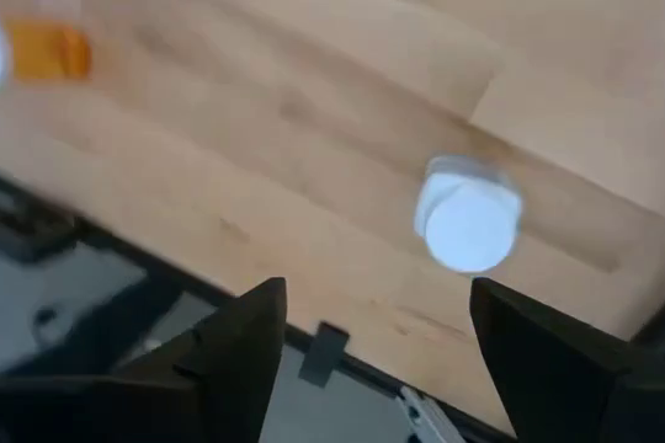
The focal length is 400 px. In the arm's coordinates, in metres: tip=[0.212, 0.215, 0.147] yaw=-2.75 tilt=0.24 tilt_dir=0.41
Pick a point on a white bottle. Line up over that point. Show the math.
White bottle: pixel (468, 215)
Going straight down, the gripper lands at: (421, 169)
Offset right in the image ≈ 0.026 m
Offset up in the image ≈ 0.000 m
Image right, in the arm's axes = (cos(yaw), sin(yaw)) = (cos(-2.75), sin(-2.75)) = (-0.924, -0.382)
Image up, in the arm's axes = (-sin(yaw), cos(yaw)) = (0.382, -0.924)
Move = offset right × image right + offset up × image up = 0.026 × (-0.924, -0.382) + 0.000 × (0.382, -0.924) = (-0.024, -0.010) m
New position = tip + move = (0.212, 0.215) + (-0.024, -0.010) = (0.188, 0.205) m
Length of the move = √((-0.024)² + (-0.010)²) = 0.026 m
Lined up before moving (within 0.02 m)? 0.026 ≥ 0.02, so no
